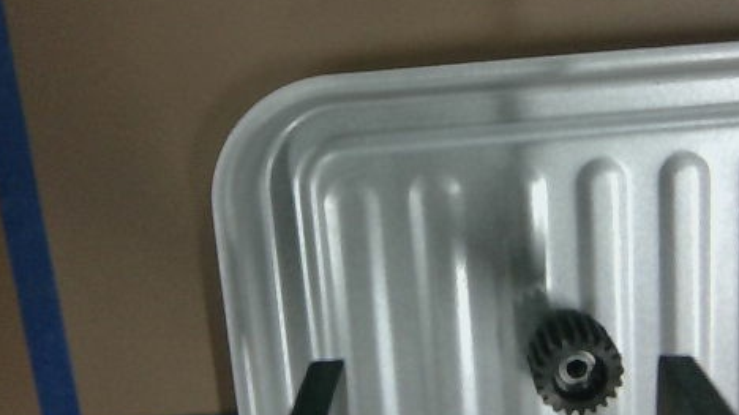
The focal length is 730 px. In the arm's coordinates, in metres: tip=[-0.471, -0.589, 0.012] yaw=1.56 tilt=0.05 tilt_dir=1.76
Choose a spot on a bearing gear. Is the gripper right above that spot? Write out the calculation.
Bearing gear: pixel (572, 366)
Going straight down, the gripper lands at: (488, 350)
Gap right in the picture: about 0.019 m
Gap up in the picture: about -0.002 m
Picture right, in the arm's axes = (cos(yaw), sin(yaw)) = (cos(1.56), sin(1.56)) = (0.011, 1.000)
Picture up, in the arm's axes = (-sin(yaw), cos(yaw)) = (-1.000, 0.011)
Move = gap right * picture right + gap up * picture up = 0.019 * (0.011, 1.000) + (-0.002) * (-1.000, 0.011) = (0.002, 0.019) m
New position = tip + move = (-0.471, -0.589) + (0.002, 0.019) = (-0.469, -0.570) m
Distance to move = sqrt(0.002^2 + 0.019^2) = 0.019 m
Lined up (within 0.02 m)? 0.019 < 0.02, so yes
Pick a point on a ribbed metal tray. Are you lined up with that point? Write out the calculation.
Ribbed metal tray: pixel (412, 207)
Going straight down, the gripper lands at: (488, 350)
Gap right in the picture: about -0.018 m
Gap up in the picture: about 0.037 m
Picture right, in the arm's axes = (cos(yaw), sin(yaw)) = (cos(1.56), sin(1.56)) = (0.011, 1.000)
Picture up, in the arm's axes = (-sin(yaw), cos(yaw)) = (-1.000, 0.011)
Move = gap right * picture right + gap up * picture up = -0.018 * (0.011, 1.000) + 0.037 * (-1.000, 0.011) = (-0.037, -0.018) m
New position = tip + move = (-0.471, -0.589) + (-0.037, -0.018) = (-0.508, -0.607) m
Distance to move = sqrt((-0.037)^2 + (-0.018)^2) = 0.041 m
Lined up (within 0.02 m)? 0.041 >= 0.02, so no
